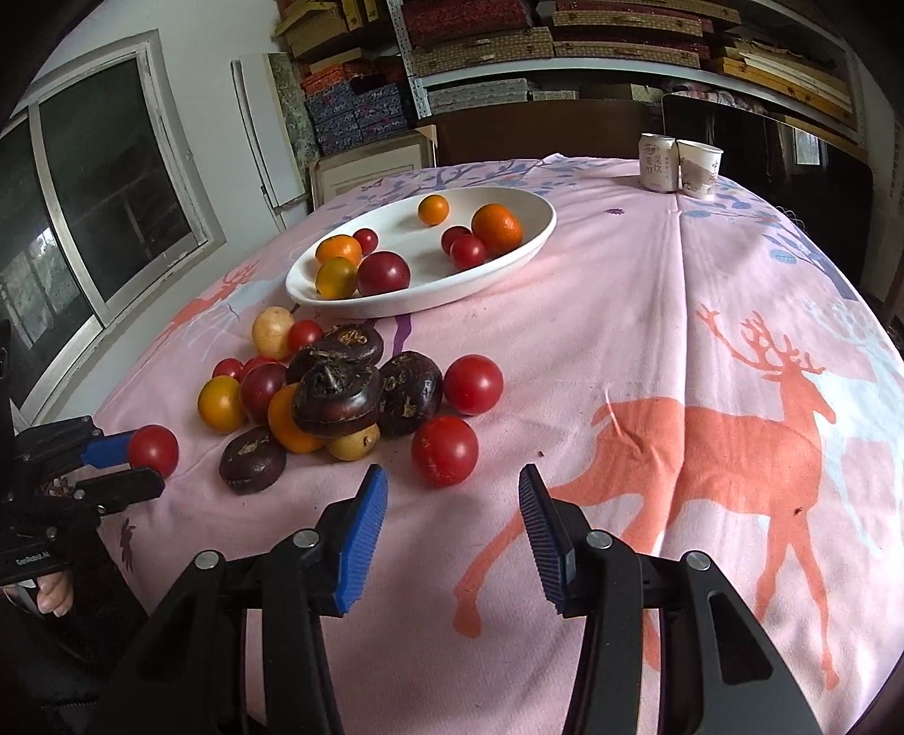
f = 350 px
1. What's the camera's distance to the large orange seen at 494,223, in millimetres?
That's 254 mm.
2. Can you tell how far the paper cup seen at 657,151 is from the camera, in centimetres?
Depth: 35.6 cm.
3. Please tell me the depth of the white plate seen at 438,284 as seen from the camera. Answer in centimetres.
It's roughly 20.9 cm from the lens.
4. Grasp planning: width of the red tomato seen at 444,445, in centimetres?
I'd put it at 2.8 cm.
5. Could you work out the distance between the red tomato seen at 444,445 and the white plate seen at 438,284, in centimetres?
My estimate is 11.2 cm.
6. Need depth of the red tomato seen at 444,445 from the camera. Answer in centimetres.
About 13.8 cm from the camera.
